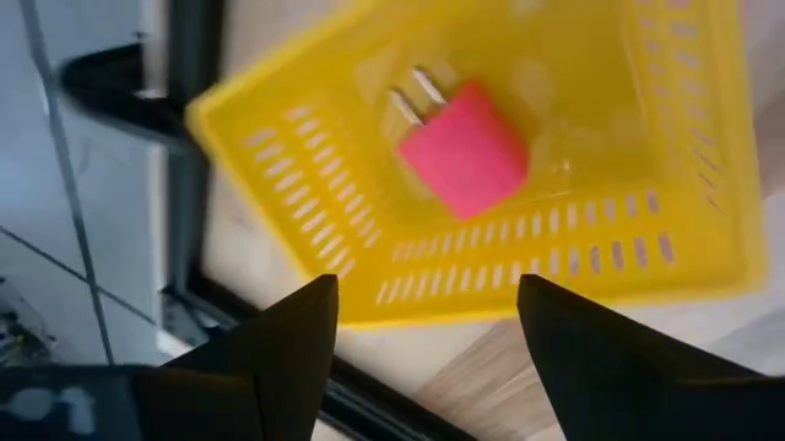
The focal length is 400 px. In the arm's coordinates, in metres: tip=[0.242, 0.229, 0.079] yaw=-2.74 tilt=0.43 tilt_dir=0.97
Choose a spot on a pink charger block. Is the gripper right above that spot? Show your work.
Pink charger block: pixel (464, 152)
Where the gripper would land: (478, 190)
Gap right in the image ≈ -0.008 m
Gap up in the image ≈ 0.014 m
Image right, in the arm's axes = (cos(yaw), sin(yaw)) = (cos(-2.74), sin(-2.74)) = (-0.920, -0.391)
Image up, in the arm's axes = (-sin(yaw), cos(yaw)) = (0.391, -0.920)
Move = gap right × image right + gap up × image up = -0.008 × (-0.920, -0.391) + 0.014 × (0.391, -0.920) = (0.013, -0.010) m
Target = tip + move = (0.242, 0.229) + (0.013, -0.010) = (0.255, 0.219) m
Distance to move = √(0.013² + (-0.010)²) = 0.016 m
Lined up (within 0.02 m)? 0.016 < 0.02, so yes
